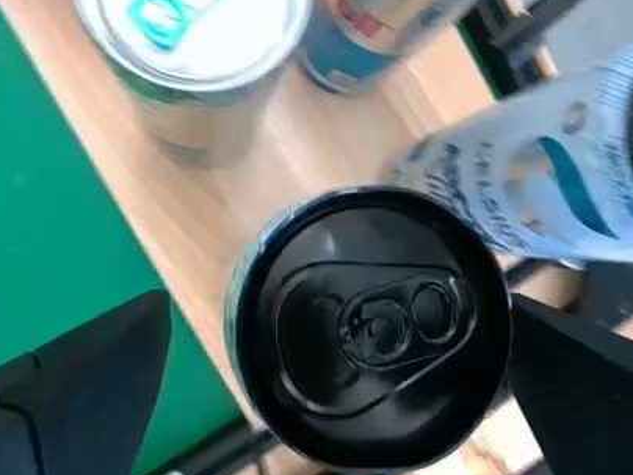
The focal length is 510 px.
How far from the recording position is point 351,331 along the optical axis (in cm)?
9.3

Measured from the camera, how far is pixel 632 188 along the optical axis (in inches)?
4.11

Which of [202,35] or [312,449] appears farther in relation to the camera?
[202,35]

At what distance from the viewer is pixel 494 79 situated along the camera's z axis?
29.3 centimetres

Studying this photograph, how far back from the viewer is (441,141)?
192mm

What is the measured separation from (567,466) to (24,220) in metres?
0.270

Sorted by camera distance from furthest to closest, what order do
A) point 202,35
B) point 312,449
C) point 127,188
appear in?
point 127,188, point 202,35, point 312,449

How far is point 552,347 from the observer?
89 millimetres

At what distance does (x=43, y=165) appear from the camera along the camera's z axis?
26.4 cm

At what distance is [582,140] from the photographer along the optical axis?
11.4cm

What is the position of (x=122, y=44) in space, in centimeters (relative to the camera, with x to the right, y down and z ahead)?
(-4.3, -4.3, 10.8)

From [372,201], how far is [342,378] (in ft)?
0.110

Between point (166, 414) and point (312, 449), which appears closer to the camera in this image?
point (312, 449)

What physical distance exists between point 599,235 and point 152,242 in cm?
18.0

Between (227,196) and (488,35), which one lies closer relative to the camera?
(227,196)

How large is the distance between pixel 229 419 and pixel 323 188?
0.125 m

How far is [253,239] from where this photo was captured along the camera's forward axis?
9.44 inches

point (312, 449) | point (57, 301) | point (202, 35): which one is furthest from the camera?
point (57, 301)

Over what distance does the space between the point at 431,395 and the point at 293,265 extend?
36mm

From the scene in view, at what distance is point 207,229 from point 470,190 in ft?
0.410

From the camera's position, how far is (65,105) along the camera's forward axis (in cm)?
22.5

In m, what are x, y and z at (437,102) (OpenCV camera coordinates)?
(0.061, -0.068, 0.258)

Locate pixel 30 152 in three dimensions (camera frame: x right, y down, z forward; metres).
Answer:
(-0.155, -0.046, 0.263)
